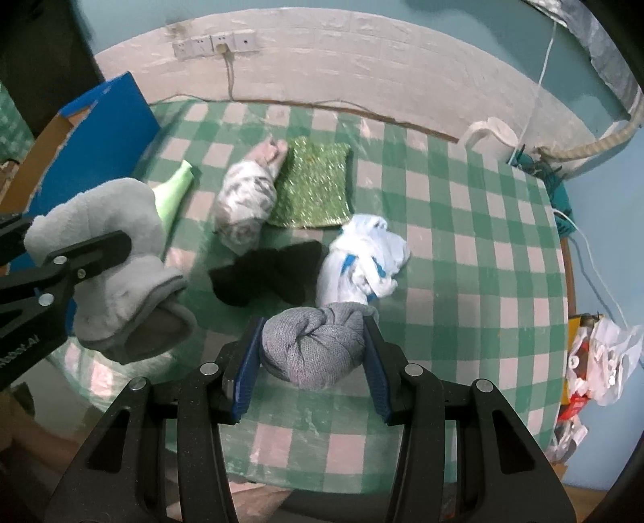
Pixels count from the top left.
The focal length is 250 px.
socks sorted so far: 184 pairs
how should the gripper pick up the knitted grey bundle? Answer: squeeze it gently from both sides so it stays rolled up.
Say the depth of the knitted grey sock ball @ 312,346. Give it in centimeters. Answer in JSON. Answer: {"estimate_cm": 9.7}
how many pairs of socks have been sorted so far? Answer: 184 pairs
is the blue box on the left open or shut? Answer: open
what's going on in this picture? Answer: black robot grippers are reaching over a table with a green and white checked cover, with several bundled-up cloth items on it and one grey bundle between the front jaws.
